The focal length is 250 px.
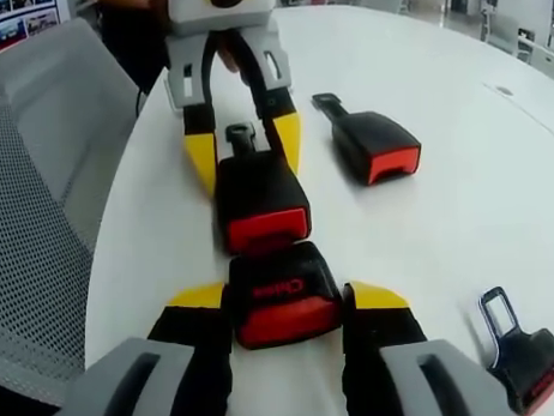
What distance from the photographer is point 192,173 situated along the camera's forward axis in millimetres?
215

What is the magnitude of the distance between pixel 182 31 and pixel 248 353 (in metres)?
0.207

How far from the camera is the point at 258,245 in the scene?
137 millimetres

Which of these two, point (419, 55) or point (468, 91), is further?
point (419, 55)

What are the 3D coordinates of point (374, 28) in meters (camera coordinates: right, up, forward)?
(0.325, 0.576, 0.628)

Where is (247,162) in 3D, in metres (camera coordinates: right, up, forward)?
(-0.021, 0.032, 0.177)

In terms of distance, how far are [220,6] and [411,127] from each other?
0.720 feet

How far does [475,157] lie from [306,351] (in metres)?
0.233

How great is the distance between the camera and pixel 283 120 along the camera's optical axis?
0.593 feet

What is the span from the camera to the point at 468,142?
0.211 metres

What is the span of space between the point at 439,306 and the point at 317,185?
0.123 m

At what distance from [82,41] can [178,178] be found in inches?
11.21

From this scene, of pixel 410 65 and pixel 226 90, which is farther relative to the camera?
pixel 410 65

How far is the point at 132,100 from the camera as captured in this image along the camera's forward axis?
0.319 meters

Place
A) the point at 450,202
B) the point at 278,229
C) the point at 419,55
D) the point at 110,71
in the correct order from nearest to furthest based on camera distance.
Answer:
the point at 278,229 < the point at 450,202 < the point at 110,71 < the point at 419,55

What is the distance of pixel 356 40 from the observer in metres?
0.518

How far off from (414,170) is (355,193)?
52 millimetres

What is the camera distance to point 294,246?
0.430ft

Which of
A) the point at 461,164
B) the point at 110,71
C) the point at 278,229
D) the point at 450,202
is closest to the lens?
the point at 278,229

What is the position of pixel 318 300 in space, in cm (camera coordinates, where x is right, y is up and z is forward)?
(1.8, -4.0, 10.4)

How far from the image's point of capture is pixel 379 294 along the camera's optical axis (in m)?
0.097

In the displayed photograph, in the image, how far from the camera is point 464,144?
0.208 m

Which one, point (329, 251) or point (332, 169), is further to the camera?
point (332, 169)
